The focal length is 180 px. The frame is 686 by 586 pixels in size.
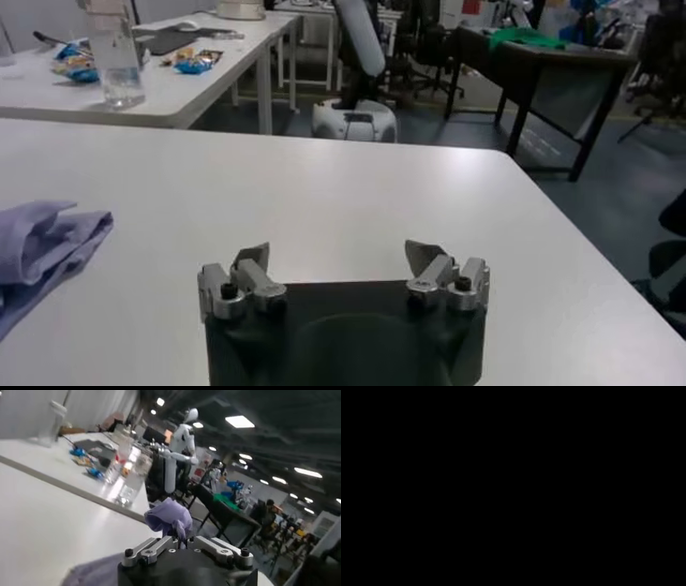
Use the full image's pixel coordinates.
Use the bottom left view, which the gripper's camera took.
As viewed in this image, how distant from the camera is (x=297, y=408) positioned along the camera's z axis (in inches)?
180.19

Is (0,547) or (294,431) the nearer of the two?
(0,547)

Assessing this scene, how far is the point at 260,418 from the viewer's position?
5820 mm

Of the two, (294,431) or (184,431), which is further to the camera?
(294,431)

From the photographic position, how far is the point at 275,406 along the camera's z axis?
493.5 cm

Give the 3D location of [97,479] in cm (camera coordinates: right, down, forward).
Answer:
(-32.9, -5.2, 78.3)

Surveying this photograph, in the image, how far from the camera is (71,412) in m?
2.940

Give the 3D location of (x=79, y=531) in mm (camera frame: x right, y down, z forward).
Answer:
(-221, 98, 423)

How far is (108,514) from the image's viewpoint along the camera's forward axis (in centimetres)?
56.4

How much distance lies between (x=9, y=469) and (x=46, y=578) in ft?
1.272

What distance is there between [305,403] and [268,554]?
3836 millimetres

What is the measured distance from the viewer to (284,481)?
6685 millimetres

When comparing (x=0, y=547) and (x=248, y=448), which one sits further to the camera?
(x=248, y=448)

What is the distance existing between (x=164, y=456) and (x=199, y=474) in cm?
382.6

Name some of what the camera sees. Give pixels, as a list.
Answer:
- T-shirt (170, 515)

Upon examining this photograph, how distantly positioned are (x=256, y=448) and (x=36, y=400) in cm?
729.4

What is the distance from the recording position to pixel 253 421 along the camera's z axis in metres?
6.260

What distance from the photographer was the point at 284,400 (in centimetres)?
459.2
